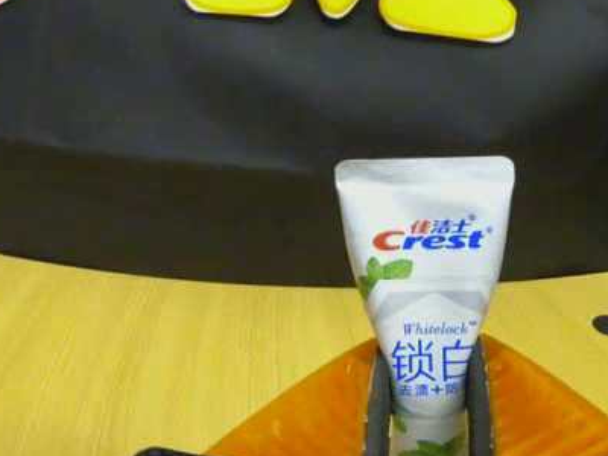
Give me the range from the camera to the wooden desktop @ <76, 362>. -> approximately 0.373 m
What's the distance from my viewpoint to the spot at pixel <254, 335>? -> approximately 0.446 m
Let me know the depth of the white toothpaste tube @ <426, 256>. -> approximately 0.114 m
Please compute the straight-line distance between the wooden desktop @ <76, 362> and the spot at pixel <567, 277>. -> approximately 0.570 m
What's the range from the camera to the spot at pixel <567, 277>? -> approximately 0.556 m
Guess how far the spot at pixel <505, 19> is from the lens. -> approximately 0.418 m
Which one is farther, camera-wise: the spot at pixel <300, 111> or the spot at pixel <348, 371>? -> the spot at pixel <300, 111>
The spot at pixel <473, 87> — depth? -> approximately 0.449 m
